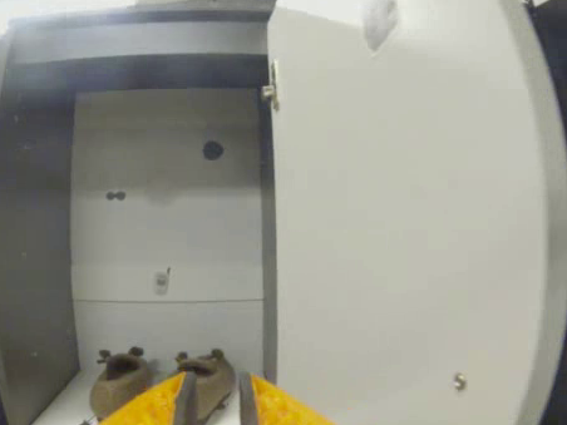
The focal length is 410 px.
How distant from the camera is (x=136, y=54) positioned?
0.419 m

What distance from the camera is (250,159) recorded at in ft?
2.417

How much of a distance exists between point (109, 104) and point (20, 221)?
345mm

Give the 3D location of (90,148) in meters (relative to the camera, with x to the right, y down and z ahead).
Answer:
(-0.344, -0.134, 0.675)

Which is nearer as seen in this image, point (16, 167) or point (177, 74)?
point (16, 167)

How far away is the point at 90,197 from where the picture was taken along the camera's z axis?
672 mm

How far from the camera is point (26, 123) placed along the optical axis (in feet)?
1.485

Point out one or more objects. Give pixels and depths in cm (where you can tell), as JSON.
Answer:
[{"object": "small knob", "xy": [461, 384]}, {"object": "shoe cabinet", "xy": [29, 248], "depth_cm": 46.6}]

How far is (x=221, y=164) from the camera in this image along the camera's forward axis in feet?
2.380

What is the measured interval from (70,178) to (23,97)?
25.3 centimetres

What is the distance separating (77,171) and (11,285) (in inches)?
13.02

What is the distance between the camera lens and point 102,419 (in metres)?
0.410

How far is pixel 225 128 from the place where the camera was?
2.394 feet

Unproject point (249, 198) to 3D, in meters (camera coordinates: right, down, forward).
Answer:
(-0.061, -0.028, 0.732)

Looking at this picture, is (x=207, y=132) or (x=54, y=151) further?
(x=207, y=132)

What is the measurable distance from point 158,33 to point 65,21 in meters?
0.120

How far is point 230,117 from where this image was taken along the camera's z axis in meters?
0.732

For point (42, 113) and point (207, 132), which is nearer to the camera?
point (42, 113)
